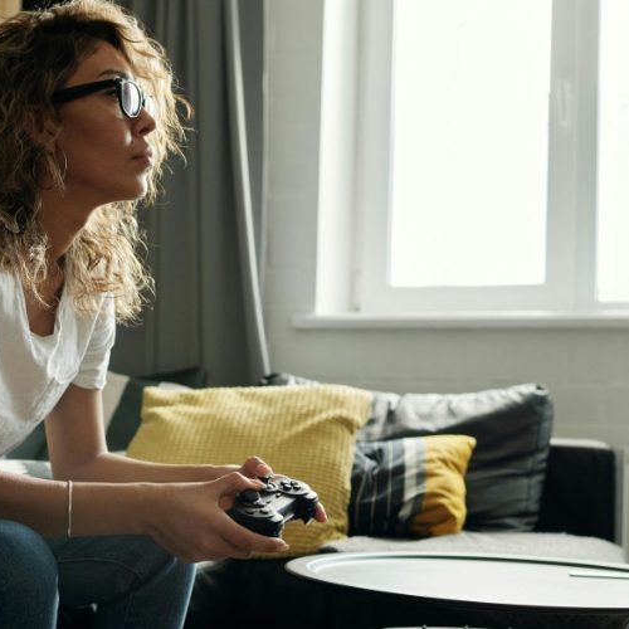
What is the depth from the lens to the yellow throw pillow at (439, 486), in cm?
211.9
